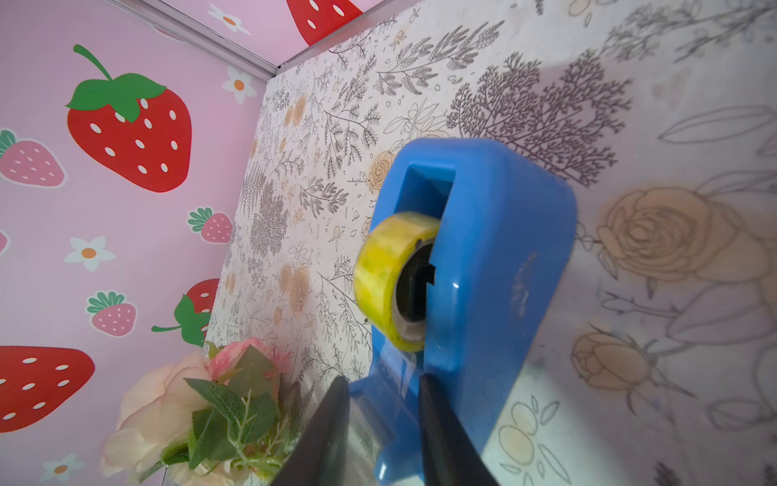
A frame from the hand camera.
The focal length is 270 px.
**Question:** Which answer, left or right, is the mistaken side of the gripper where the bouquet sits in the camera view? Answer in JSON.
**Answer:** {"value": "right"}

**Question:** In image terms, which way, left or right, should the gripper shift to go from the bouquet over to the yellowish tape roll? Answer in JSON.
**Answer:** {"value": "right"}

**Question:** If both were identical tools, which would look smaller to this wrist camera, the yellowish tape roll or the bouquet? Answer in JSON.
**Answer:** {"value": "the bouquet"}

